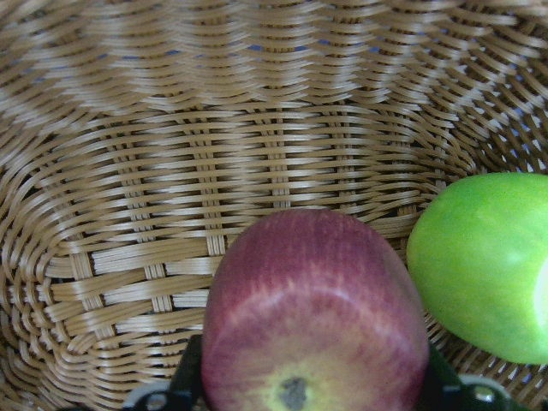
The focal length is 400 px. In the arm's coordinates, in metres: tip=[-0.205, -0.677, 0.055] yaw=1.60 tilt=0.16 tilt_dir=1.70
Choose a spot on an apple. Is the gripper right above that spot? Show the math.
Apple: pixel (314, 327)
Where the gripper would land: (305, 349)
Gap right in the picture: about -0.007 m (measured parallel to the ground, though from here the point appears right of the landing spot)
Gap up in the picture: about 0.028 m
Picture right, in the arm's axes = (cos(yaw), sin(yaw)) = (cos(1.60), sin(1.60)) = (-0.029, 1.000)
Picture up, in the arm's axes = (-sin(yaw), cos(yaw)) = (-1.000, -0.029)
Move = gap right * picture right + gap up * picture up = -0.007 * (-0.029, 1.000) + 0.028 * (-1.000, -0.029) = (-0.028, -0.008) m
Goal = tip + move = (-0.205, -0.677) + (-0.028, -0.008) = (-0.233, -0.685) m
Length of the move = sqrt((-0.028)^2 + (-0.008)^2) = 0.029 m
Lined up (within 0.02 m)? 0.029 >= 0.02, so no
